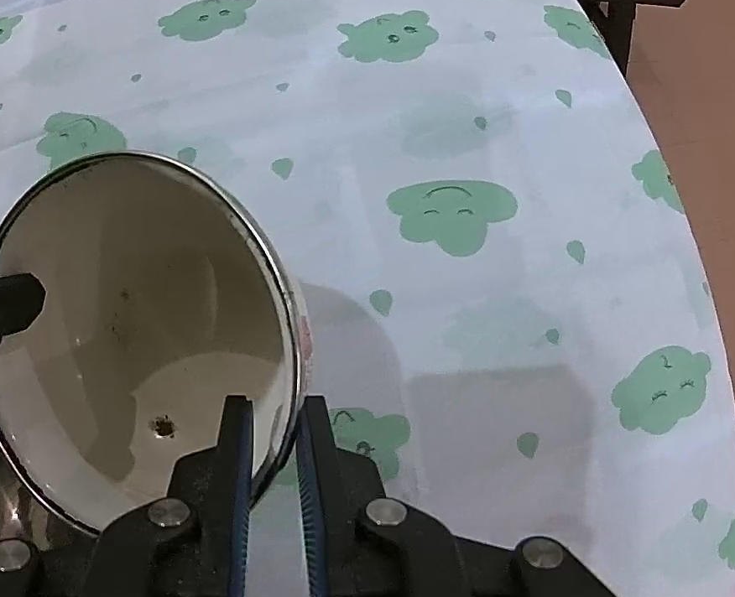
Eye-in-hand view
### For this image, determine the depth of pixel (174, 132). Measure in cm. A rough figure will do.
28cm

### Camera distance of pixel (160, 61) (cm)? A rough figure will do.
29cm

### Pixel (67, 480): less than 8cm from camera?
no

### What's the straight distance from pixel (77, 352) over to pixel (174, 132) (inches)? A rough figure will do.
7in

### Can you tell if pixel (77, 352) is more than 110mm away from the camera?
yes

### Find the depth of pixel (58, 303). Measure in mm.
147mm

